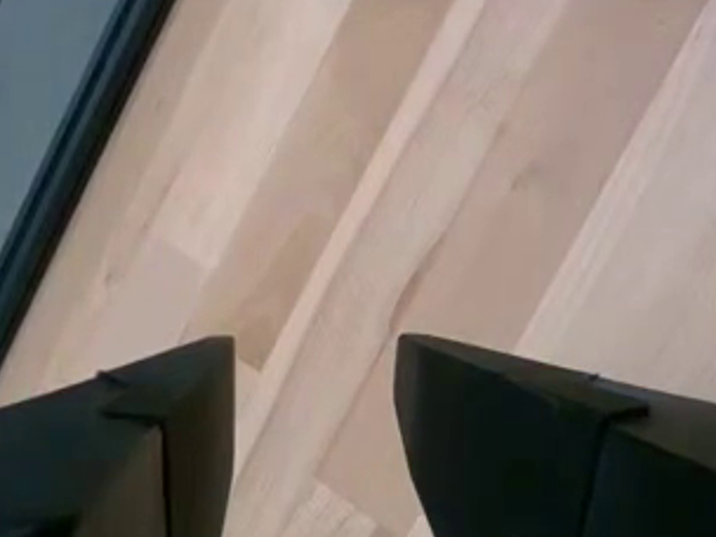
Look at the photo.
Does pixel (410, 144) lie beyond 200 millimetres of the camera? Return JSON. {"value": true}
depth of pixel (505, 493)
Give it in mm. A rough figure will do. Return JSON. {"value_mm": 79}
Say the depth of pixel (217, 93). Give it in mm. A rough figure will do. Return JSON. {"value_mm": 391}
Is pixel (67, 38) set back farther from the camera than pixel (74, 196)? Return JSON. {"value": true}
